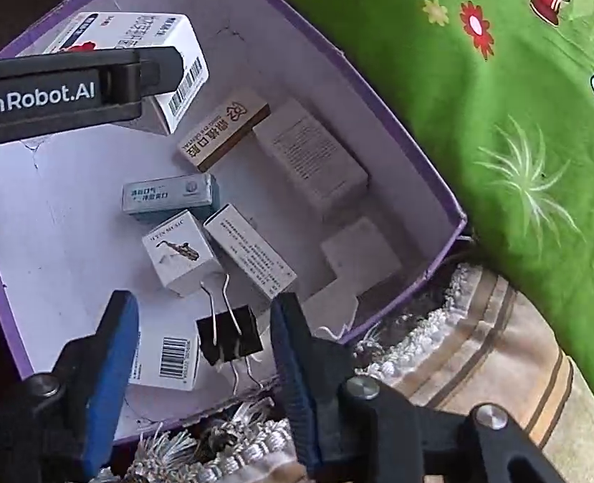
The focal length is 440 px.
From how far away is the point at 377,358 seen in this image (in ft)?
0.58

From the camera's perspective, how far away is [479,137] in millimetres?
221

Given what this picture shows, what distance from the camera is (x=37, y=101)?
0.08 meters

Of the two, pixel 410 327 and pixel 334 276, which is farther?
pixel 334 276

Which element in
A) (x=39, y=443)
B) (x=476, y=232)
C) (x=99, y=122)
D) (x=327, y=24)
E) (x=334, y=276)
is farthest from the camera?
(x=334, y=276)

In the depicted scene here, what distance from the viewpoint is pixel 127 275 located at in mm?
328

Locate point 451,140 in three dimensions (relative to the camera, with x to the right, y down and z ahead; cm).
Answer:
(8.5, -5.1, 22.2)

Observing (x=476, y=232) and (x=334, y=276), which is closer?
(x=476, y=232)

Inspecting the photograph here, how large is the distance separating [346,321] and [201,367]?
0.10 meters

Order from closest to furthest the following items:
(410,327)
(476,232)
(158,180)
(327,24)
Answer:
(410,327) < (476,232) < (327,24) < (158,180)

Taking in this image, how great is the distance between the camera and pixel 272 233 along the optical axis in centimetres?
32.2

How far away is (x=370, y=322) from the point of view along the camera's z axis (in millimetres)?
197

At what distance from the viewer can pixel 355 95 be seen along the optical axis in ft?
0.81

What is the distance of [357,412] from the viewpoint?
0.08 metres

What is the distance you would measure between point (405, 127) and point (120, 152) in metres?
0.25

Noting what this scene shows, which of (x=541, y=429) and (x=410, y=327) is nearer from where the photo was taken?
(x=541, y=429)

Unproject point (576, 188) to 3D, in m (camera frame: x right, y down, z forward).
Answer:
(0.160, -0.023, 0.211)

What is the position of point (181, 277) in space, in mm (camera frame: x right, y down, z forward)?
(-76, 25, 288)

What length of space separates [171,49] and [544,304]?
212 millimetres

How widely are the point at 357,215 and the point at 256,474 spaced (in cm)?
20.9

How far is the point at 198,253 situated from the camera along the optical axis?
11.38 inches

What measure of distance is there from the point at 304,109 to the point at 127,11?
174 millimetres

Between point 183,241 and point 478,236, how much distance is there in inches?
7.38
